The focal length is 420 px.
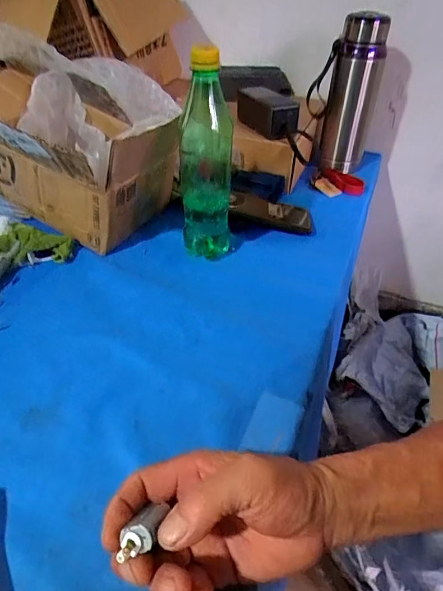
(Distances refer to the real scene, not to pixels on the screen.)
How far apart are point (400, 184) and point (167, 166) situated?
497 mm

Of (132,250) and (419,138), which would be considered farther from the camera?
(419,138)

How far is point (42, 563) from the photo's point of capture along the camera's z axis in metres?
0.282

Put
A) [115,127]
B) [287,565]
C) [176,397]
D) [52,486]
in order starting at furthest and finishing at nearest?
[115,127] → [176,397] → [52,486] → [287,565]

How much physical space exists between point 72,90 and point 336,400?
83.0 cm

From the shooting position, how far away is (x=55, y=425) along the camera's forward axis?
0.362 meters

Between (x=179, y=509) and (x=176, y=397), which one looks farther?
(x=176, y=397)

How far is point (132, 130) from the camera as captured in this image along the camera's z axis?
52.4 centimetres

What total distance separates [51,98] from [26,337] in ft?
1.173

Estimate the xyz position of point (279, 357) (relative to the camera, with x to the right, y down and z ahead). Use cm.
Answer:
(6.0, 6.4, 43.1)

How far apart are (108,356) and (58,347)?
0.057m

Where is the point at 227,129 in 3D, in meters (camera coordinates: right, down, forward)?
(0.007, -0.185, 0.466)

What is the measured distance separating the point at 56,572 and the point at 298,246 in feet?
1.470

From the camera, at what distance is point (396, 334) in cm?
99.9

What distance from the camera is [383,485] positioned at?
28.1cm

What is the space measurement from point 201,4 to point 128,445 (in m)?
0.979

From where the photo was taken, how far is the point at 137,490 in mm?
267

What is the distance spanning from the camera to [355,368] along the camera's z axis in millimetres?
984

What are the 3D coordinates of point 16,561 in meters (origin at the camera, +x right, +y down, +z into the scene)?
(-0.140, 0.181, 0.284)

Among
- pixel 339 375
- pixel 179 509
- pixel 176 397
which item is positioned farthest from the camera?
pixel 339 375

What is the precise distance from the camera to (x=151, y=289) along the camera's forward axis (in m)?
0.499

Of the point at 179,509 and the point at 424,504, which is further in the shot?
the point at 424,504

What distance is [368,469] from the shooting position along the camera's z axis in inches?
11.09
